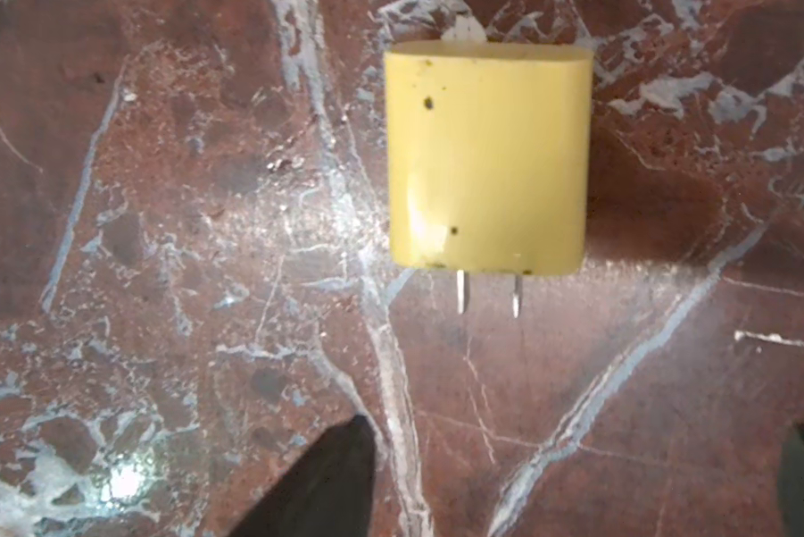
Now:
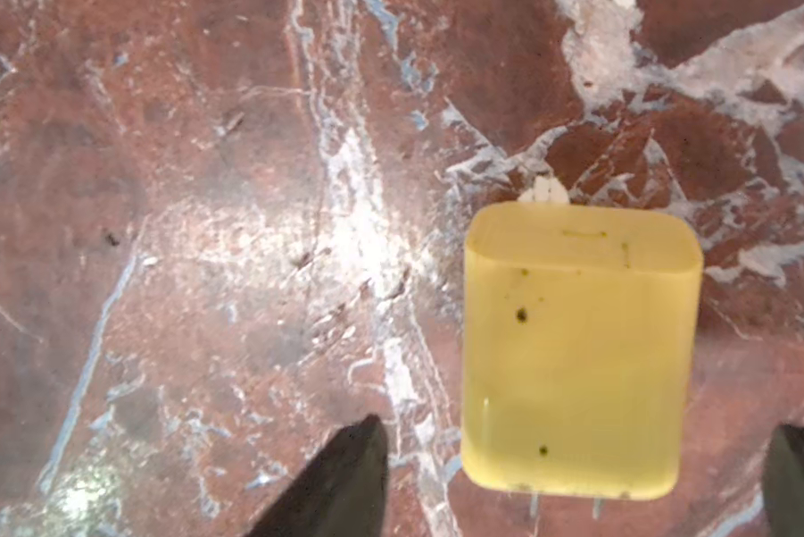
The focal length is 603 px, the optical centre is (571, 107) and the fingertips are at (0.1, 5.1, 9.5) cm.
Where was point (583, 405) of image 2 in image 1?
[487, 188]
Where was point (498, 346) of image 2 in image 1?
[408, 132]
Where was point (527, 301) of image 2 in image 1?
[432, 90]
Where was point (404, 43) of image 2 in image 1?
out of view
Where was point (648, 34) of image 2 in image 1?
out of view
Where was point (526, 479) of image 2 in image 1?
[440, 258]
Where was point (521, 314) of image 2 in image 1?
[428, 102]
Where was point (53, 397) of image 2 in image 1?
[52, 222]
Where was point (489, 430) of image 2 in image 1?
[400, 210]
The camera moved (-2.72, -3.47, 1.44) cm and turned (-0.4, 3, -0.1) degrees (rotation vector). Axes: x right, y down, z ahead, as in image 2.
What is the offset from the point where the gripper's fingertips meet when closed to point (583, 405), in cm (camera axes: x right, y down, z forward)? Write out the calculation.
Match in image 1: (487, 188)
Lens distortion: small
Corrected for the turn = (487, 188) rotated by (0.4, -3, 0.1) degrees = (455, 184)
Disparity in y = 184 − 405 = -221 px
Pixels from centre = 184 − 107 = 77 px
Depth = (focal length × move down − pixels from centre × move ahead) / disparity = (603 × (-3.47) − 77 × 1.44) / (-221) = (-2092.41 − 110.88) / (-221) = -2203.29 / (-221) = 10.0 cm
Right of the camera ≈ 0.2 cm
Down from the camera ≈ 4.6 cm
From the fingertips = (right, down, depth) − fingertips = (0.2, 4.6, 10.0) − (0.1, 5.1, 9.5) = (0.1, -0.5, 0.5) cm
Would the fingertips close on that exact spot? maybe
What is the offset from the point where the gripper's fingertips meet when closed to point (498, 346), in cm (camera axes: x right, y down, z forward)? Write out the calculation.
Match in image 1: (408, 132)
Lens distortion: small
Corrected for the turn = (408, 132) rotated by (0.4, -3, 0.1) degrees = (374, 128)
Disparity in y = 128 − 346 = -218 px
Pixels from centre = 128 − 107 = 21 px
Depth = (focal length × move down − pixels from centre × move ahead) / disparity = (603 × (-3.47) − 21 × 1.44) / (-218) = (-2092.41 − 30.24) / (-218) = -2122.65 / (-218) = 9.7 cm
Right of the camera ≈ -1.2 cm
Down from the camera ≈ 3.6 cm
From the fingertips = (right, down, depth) − fingertips = (-1.2, 3.6, 9.7) − (0.1, 5.1, 9.5) = (-1.3, -1.5, 0.2) cm
Would the fingertips close on that exact spot? maybe
